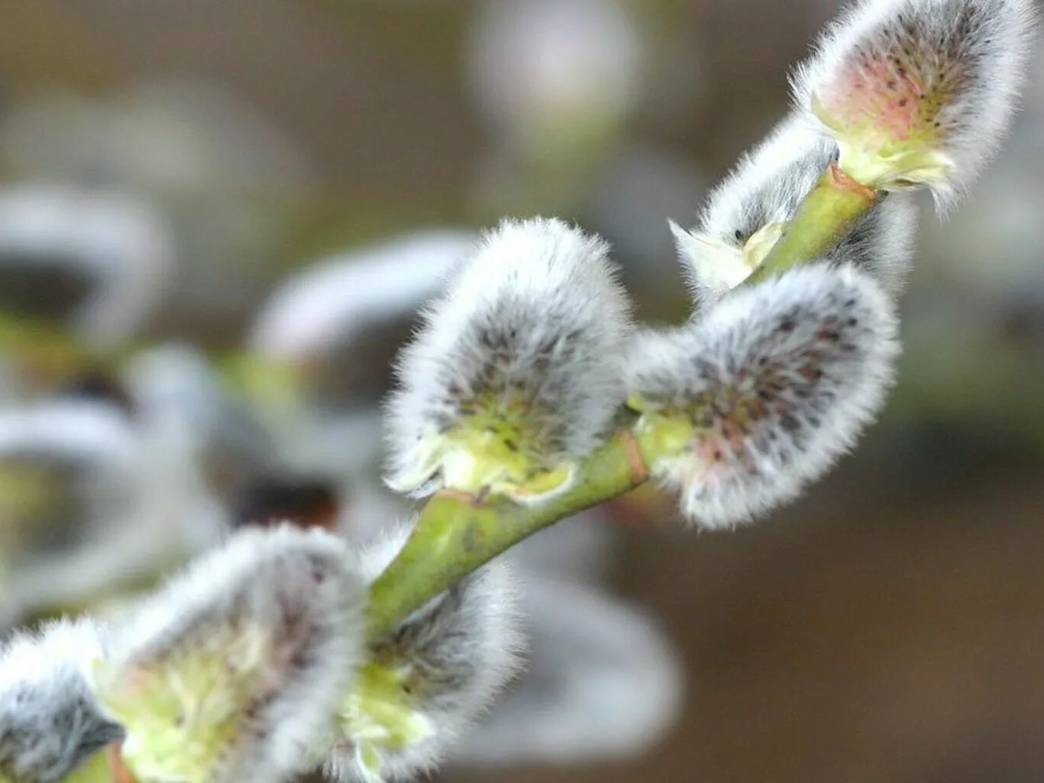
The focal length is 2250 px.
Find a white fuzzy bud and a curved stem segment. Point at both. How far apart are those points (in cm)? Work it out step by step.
White fuzzy bud: pixel (510, 366), depth ≈ 11.1 cm
Curved stem segment: pixel (602, 474), depth ≈ 11.2 cm
Offset in the image plane ≈ 0.7 cm
Depth offset = 11.2 - 11.1 = 0.1 cm
Distance = √(offset in the image plane² + depth offset²) = √(0.7² + 0.1²) = 0.7 cm
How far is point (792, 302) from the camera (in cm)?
11.0
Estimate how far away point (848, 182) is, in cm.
11.6
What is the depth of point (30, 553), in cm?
15.6
